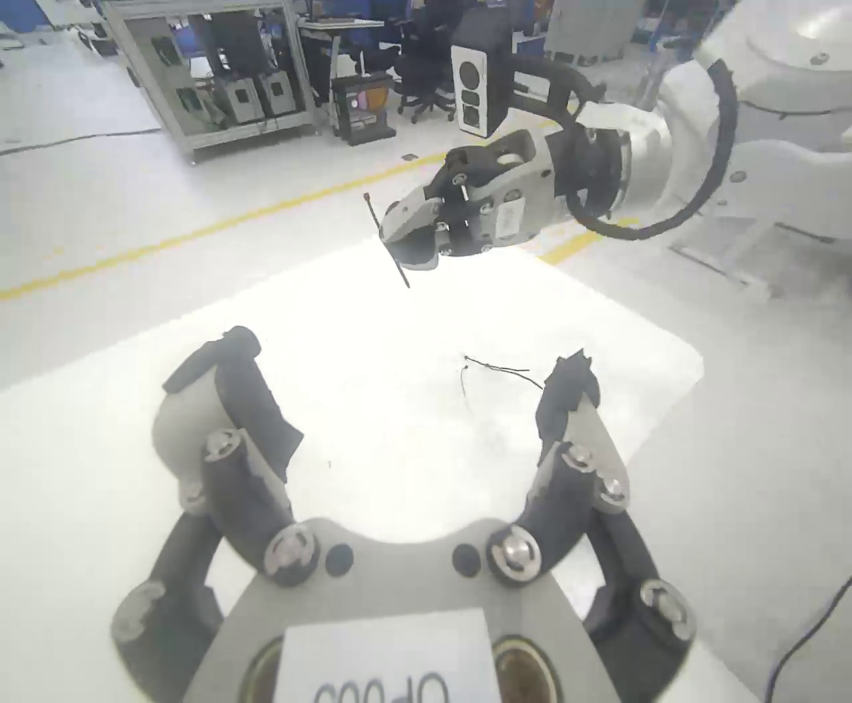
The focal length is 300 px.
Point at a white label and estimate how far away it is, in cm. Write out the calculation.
Pixel: (436, 658)
Opposite edges: (281, 655), (491, 655)
Apparent size = 491 - 281 = 210 px
Physical size ~ 3.2 cm
Depth = focal length * physical size / apparent size = 300 * 3.2 / 210 = 4.6 cm
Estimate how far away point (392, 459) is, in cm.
35.5
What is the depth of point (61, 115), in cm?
311.0
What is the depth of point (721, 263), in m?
1.488
